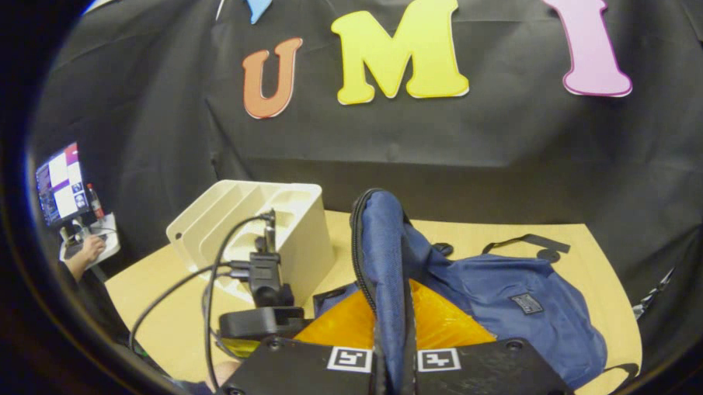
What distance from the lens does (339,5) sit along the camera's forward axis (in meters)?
0.528

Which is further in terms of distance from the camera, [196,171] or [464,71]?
[196,171]

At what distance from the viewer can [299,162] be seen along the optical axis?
2.626 feet

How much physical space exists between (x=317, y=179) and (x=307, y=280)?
0.430 m

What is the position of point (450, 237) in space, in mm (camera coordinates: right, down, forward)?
(224, 106, 543)

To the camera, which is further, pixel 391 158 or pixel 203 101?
pixel 203 101

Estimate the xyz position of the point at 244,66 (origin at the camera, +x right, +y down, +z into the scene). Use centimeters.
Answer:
(-43.1, -54.8, 78.8)

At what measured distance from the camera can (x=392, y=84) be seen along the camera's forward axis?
0.558 metres

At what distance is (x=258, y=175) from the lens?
0.946 m

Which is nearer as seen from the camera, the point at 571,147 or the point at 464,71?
the point at 571,147

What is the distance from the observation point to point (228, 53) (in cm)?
80.5

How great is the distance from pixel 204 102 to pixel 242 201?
0.812 meters

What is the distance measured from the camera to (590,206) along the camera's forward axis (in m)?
0.388

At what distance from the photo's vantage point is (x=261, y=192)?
1.850 feet

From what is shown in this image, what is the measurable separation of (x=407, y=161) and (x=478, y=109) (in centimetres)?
22.0

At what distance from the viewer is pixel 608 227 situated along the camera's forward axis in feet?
1.198

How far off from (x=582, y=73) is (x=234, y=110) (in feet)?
3.654

